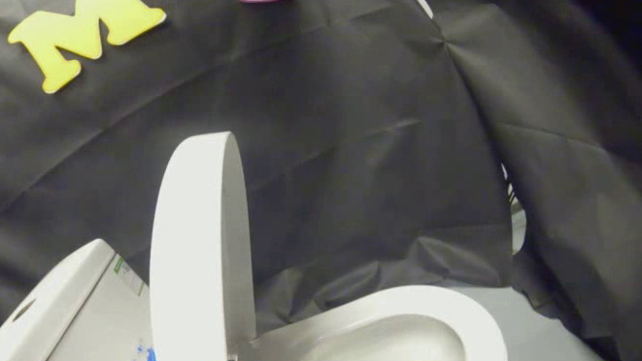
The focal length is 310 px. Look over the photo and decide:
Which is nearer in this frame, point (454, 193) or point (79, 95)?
point (79, 95)

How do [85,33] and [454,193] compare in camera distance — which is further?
[454,193]

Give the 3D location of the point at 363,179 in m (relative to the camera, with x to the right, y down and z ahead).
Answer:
(0.135, -0.009, 0.984)

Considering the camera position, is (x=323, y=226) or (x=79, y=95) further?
(x=323, y=226)

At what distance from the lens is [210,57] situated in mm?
769

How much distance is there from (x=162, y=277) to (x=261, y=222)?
83.2 centimetres

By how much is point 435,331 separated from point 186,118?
2.649ft

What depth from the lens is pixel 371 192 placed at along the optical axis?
999mm

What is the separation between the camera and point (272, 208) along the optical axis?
37.26 inches

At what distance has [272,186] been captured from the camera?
0.925 metres

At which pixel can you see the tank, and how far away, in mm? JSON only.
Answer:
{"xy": [39, 340], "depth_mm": 169}

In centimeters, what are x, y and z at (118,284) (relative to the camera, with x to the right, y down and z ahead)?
(-29.7, 17.1, 36.9)

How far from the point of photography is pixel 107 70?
67.6 centimetres

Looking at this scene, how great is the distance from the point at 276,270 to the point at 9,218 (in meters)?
0.986

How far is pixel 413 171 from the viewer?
98.6cm

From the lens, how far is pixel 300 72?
85.1 centimetres

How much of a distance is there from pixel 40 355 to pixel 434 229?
3.619ft

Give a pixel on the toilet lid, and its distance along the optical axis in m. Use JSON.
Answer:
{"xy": [196, 263], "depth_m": 0.138}

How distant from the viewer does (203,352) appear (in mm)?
115
